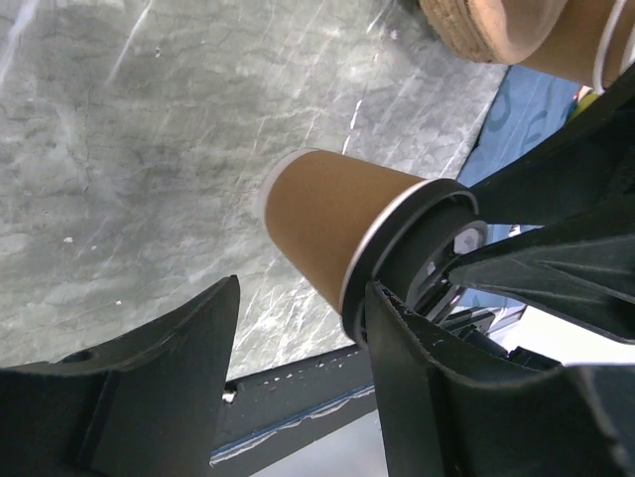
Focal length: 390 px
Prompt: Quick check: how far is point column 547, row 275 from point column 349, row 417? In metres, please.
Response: about 0.352 m

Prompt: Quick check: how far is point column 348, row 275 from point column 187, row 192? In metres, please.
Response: about 0.094 m

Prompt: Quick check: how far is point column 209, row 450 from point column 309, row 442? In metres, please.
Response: about 0.333 m

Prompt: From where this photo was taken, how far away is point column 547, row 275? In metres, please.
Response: about 0.161 m

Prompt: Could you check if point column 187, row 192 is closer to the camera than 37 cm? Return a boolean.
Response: true

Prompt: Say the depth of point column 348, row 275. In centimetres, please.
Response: about 16.0 cm

